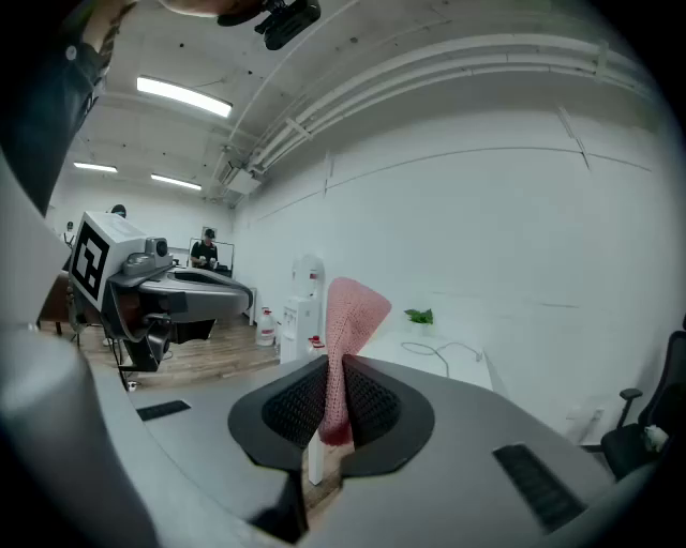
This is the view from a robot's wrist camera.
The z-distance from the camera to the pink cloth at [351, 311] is 11.9cm.
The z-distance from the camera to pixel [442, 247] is 104.7cm.
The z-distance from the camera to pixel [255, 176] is 285.5cm.
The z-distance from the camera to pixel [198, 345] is 174.1cm.
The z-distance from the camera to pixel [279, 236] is 254.9cm.
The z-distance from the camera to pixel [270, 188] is 306.0cm.
